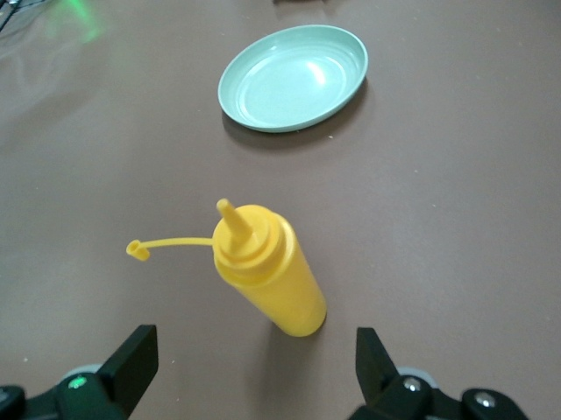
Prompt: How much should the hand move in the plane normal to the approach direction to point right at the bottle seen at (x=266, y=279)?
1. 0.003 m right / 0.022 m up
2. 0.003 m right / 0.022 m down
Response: 1

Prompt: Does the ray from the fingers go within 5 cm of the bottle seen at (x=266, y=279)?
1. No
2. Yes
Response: 2

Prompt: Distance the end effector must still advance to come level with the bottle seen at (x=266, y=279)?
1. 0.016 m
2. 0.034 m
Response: 1

